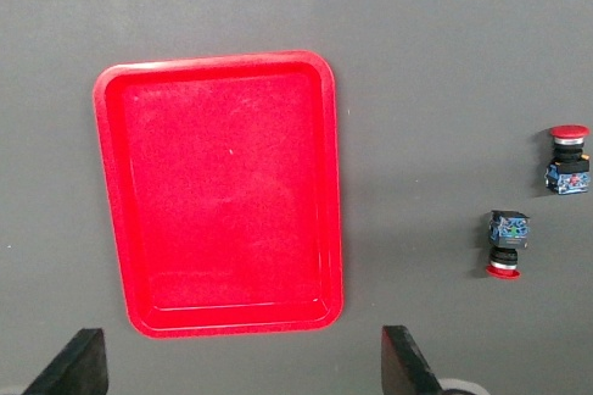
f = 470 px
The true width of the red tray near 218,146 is 26.5cm.
